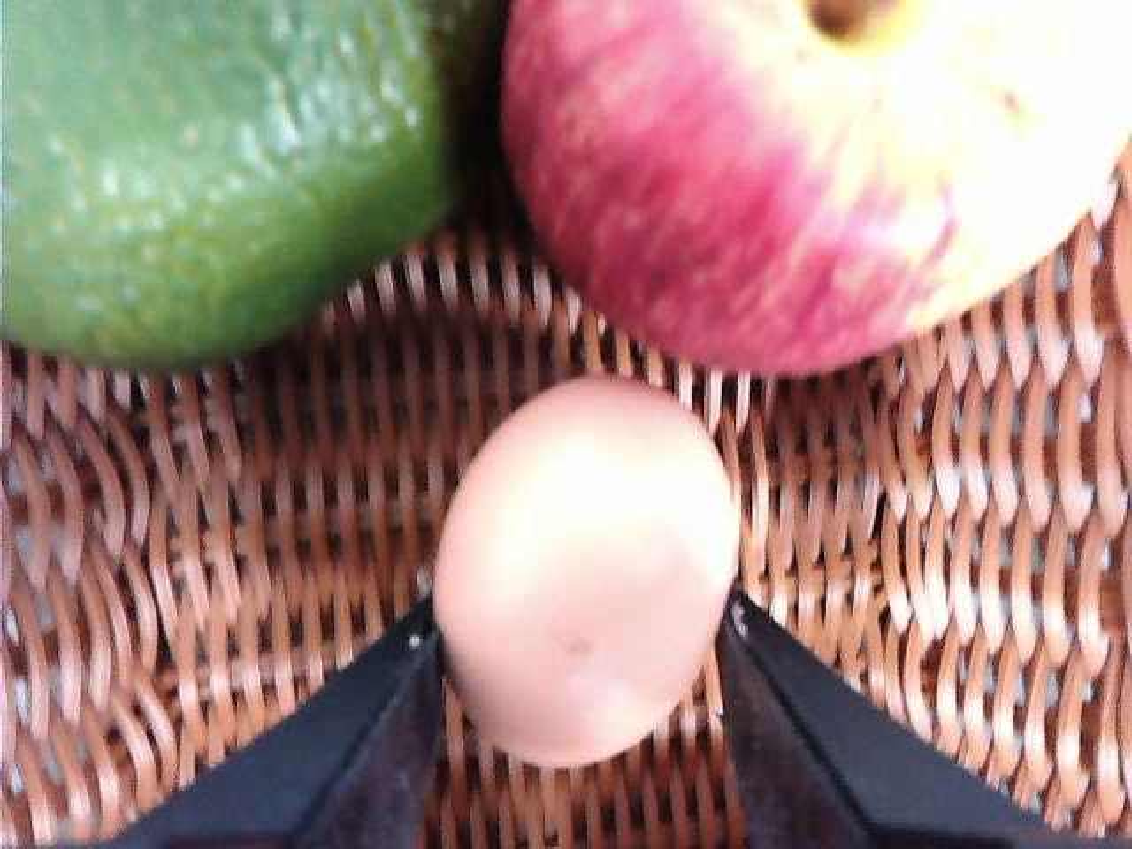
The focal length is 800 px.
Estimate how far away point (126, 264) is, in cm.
8.9
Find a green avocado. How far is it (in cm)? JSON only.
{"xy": [218, 158], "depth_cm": 8.6}
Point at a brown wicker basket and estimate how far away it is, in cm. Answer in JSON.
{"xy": [218, 529], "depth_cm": 13.7}
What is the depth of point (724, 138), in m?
0.073
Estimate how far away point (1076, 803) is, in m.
0.121
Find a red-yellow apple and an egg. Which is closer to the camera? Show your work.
Red-yellow apple: pixel (775, 184), depth ~ 7.4 cm
Egg: pixel (584, 579), depth ~ 9.6 cm
Depths: 7.4 < 9.6
Closer to the camera: red-yellow apple
